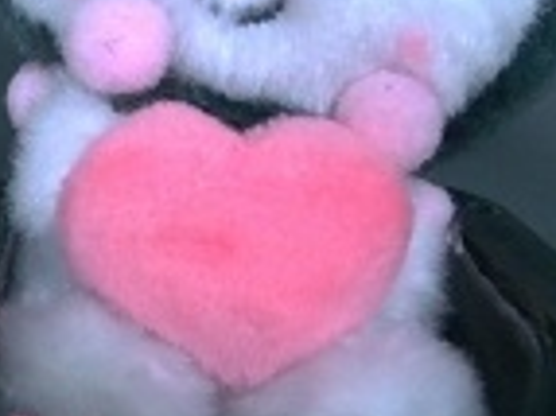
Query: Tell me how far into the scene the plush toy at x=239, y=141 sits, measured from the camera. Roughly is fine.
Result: Roughly 7 cm
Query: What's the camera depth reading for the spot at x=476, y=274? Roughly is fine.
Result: Roughly 9 cm
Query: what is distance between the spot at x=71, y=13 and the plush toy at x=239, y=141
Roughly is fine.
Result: Roughly 2 cm
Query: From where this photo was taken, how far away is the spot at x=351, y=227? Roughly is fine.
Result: Roughly 7 cm
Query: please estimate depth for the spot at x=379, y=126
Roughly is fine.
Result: Roughly 8 cm
